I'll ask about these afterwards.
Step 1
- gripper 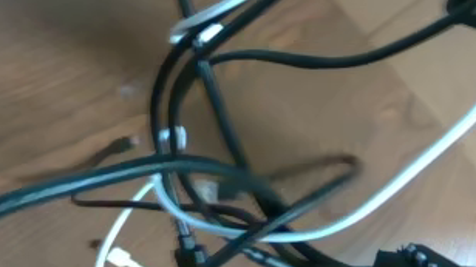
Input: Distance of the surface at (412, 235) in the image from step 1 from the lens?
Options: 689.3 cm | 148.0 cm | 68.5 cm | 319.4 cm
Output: 68.5 cm
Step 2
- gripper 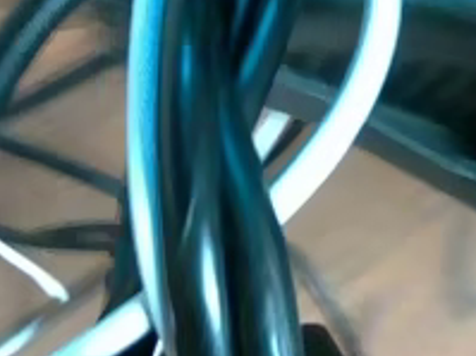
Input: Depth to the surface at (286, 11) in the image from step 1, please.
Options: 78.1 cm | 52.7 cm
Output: 78.1 cm
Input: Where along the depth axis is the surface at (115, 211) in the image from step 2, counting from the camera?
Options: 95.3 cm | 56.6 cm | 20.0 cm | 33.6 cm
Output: 33.6 cm
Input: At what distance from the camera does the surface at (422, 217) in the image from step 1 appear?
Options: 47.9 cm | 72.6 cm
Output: 72.6 cm
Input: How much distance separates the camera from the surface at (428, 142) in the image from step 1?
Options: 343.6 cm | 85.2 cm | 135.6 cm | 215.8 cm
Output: 85.2 cm
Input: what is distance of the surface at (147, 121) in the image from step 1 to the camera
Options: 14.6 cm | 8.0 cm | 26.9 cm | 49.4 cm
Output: 49.4 cm
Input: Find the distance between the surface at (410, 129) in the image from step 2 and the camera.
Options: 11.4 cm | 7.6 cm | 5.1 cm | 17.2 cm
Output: 11.4 cm
